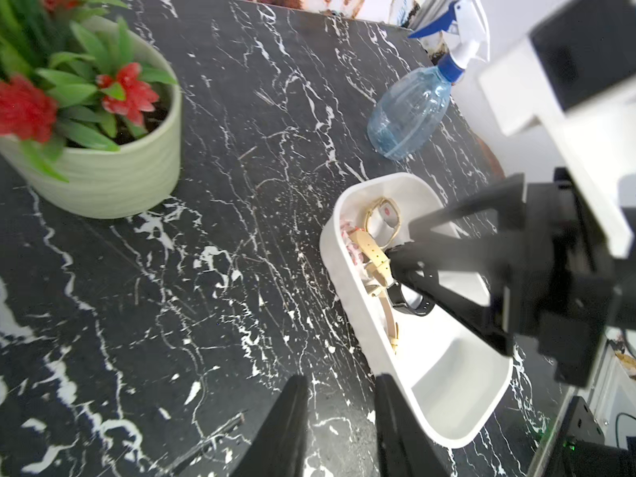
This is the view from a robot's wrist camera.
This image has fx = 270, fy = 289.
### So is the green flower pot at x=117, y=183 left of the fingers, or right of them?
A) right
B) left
B

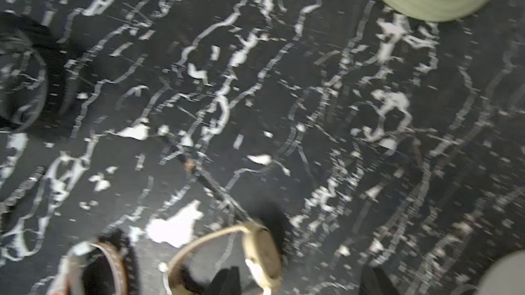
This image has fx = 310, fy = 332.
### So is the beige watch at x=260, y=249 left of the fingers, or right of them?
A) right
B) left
B

